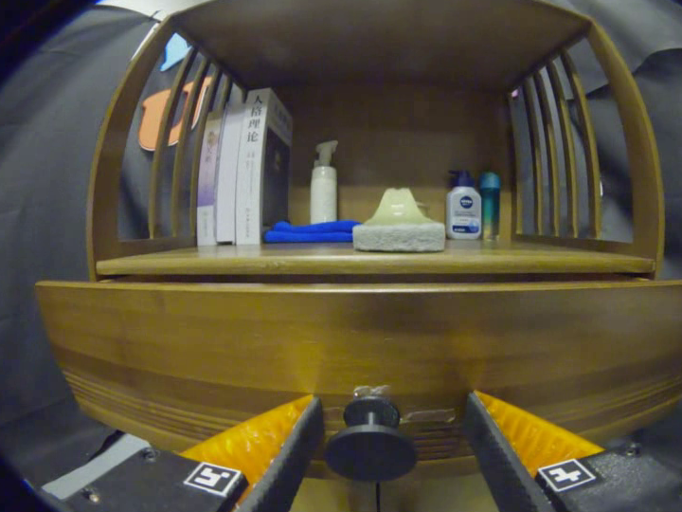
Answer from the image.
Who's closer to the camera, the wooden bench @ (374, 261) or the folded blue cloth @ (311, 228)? wooden bench
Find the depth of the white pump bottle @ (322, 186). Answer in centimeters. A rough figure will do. 50
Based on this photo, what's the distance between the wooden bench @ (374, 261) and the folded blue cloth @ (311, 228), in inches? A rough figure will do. 9
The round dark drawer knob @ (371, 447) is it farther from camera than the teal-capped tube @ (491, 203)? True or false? false
